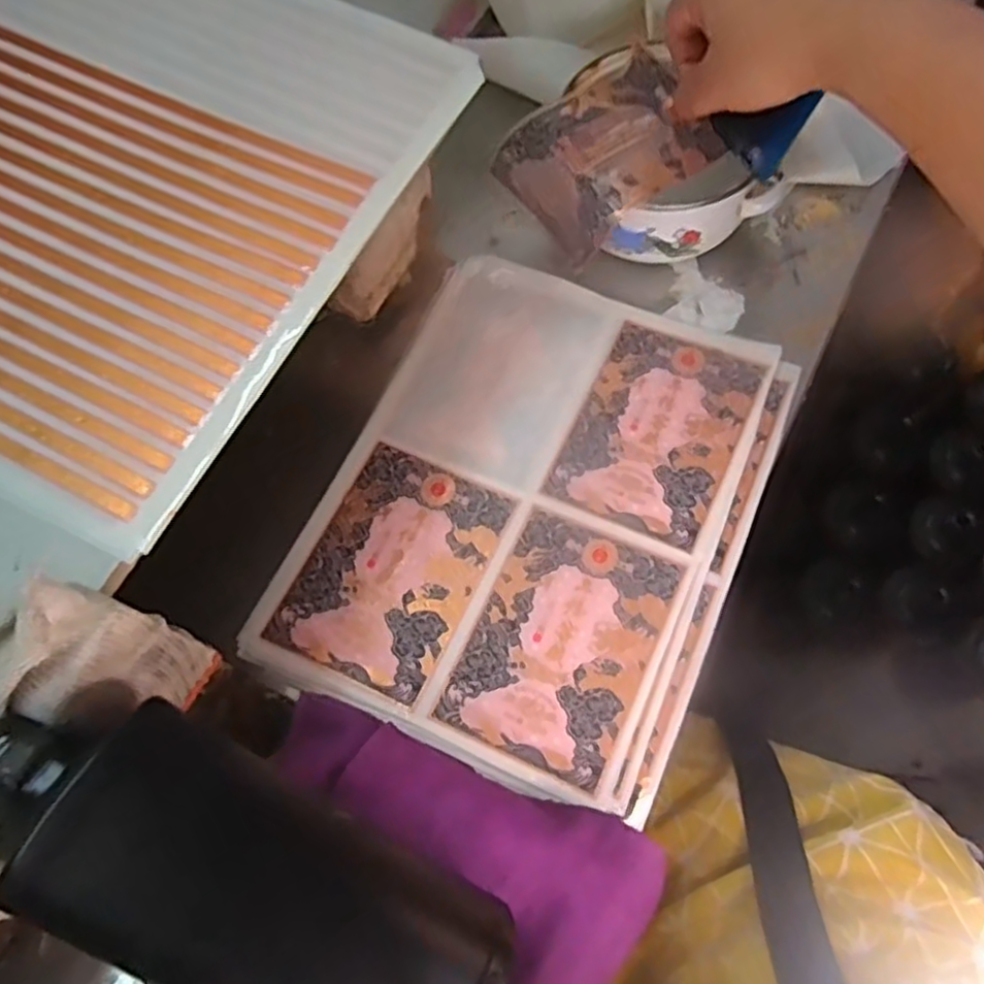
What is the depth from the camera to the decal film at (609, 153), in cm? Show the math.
Edge pixels: (503, 186), (671, 59)
Physical size across the line of sight: about 13.0 cm
Apparent size = sqrt((671 - 503)^2 + (186 - 59)^2) = 211 px
Focal length: about 720 px
Distance from the camera = focal length * physical size / apparent size = 720 * 13.0 / 211 = 44.4 cm
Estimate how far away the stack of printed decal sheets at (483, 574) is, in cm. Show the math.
Edge pixels: (606, 296), (447, 754)
Physical size across the line of sight: about 28.9 cm
Apparent size = sqrt((606 - 447)^2 + (754 - 296)^2) = 485 px
Distance from the camera = focal length * physical size / apparent size = 720 * 28.9 / 485 = 42.9 cm
